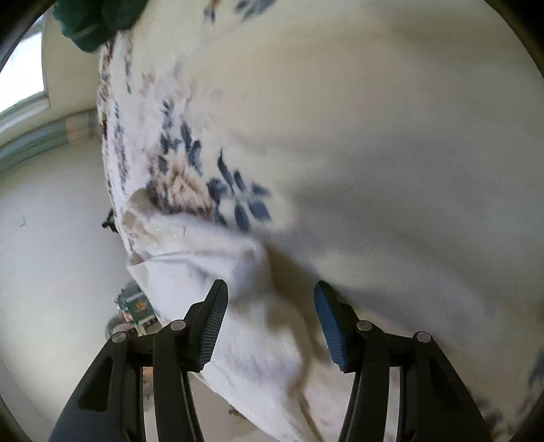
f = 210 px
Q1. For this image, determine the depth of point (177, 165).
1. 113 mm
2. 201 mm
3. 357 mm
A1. 2

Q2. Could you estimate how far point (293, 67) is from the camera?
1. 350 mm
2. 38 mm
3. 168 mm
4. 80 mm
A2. 4

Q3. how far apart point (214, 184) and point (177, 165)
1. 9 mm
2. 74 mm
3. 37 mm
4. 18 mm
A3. 2

